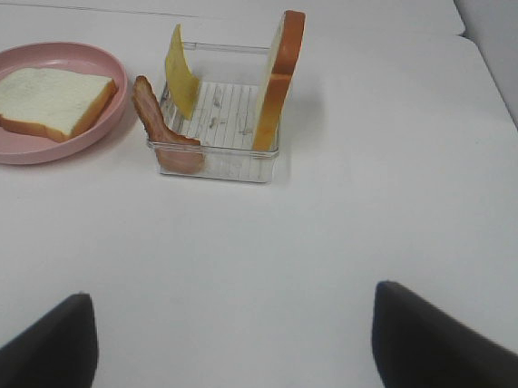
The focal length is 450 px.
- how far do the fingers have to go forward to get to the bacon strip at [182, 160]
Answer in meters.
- ~0.344 m.
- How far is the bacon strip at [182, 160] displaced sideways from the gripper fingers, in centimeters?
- Left 3.9 cm.
